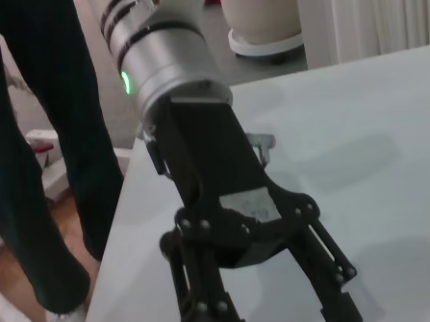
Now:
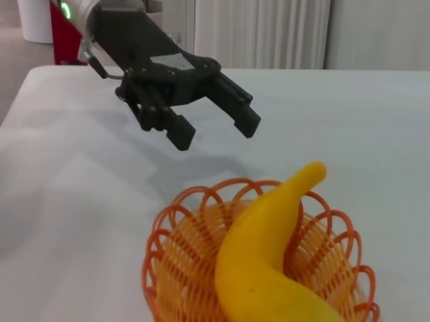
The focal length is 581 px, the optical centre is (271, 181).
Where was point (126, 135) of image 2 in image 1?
hidden
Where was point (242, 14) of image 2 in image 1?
out of view
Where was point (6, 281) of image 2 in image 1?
out of view
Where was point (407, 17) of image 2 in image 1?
out of view
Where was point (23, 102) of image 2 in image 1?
[134, 174]
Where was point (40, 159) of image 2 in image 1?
[153, 284]
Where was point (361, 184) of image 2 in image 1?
out of view
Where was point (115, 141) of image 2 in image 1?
hidden
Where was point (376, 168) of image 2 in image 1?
out of view
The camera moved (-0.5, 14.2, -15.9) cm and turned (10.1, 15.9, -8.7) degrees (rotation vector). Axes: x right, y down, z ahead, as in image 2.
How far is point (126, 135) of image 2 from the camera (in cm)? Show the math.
Same point in image 1: hidden, so can't triangulate
Depth by eye ≈ 58.5 cm
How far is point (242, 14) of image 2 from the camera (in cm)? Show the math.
Same point in image 1: out of view, so can't triangulate
Depth by eye ≈ 177.3 cm
